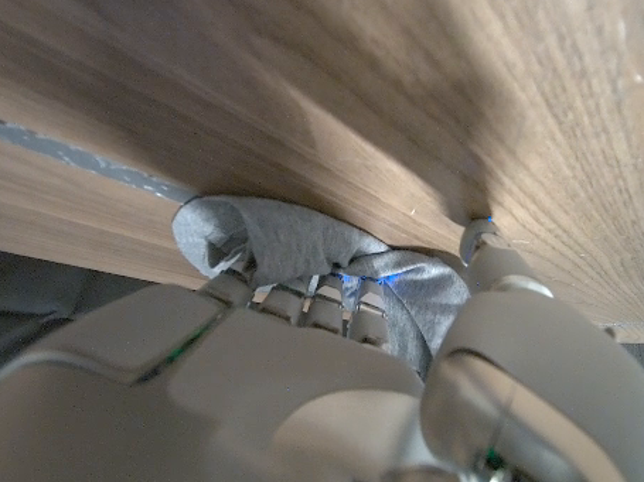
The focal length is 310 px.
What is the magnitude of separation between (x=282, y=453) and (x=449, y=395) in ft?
0.10

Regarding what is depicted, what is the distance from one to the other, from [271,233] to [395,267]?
0.186 feet

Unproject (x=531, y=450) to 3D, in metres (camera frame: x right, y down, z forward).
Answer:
(0.030, 0.028, 0.042)

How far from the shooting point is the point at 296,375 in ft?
0.21

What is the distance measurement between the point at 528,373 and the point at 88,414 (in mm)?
70

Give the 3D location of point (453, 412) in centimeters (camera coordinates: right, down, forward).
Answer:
(2.1, 2.5, 4.7)

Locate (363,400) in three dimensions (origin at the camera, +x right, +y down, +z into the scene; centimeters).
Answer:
(0.8, 2.9, 5.9)

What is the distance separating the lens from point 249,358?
0.07 metres

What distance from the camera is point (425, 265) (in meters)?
0.14

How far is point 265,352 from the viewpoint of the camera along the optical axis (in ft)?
0.22

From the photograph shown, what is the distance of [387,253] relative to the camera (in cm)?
13.8

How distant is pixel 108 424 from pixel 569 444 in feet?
0.23

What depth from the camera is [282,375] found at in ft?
0.21

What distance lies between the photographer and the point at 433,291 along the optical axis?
0.14 metres

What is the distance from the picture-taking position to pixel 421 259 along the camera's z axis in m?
0.14

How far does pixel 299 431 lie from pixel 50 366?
1.70 inches

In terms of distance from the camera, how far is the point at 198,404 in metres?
0.06
